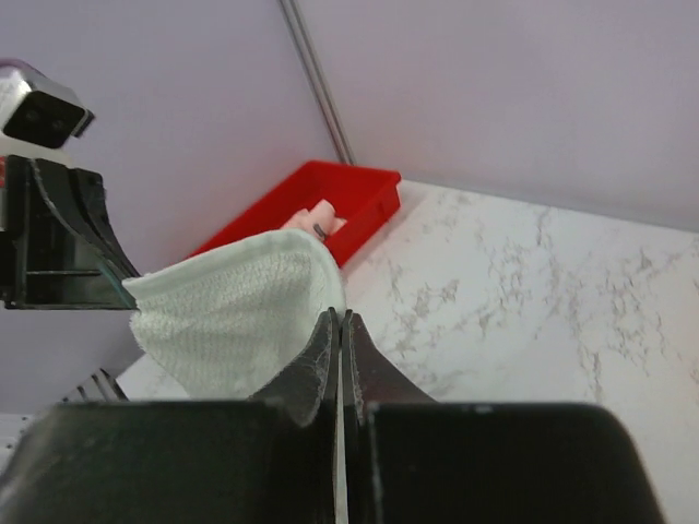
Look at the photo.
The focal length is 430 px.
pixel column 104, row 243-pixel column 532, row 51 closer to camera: pixel column 104, row 243
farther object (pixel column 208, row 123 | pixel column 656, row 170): pixel column 208, row 123
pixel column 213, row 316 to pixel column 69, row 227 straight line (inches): 4.9
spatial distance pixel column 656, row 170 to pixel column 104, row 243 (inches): 27.0
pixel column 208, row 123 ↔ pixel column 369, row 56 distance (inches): 13.5
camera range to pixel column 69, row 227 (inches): 10.8
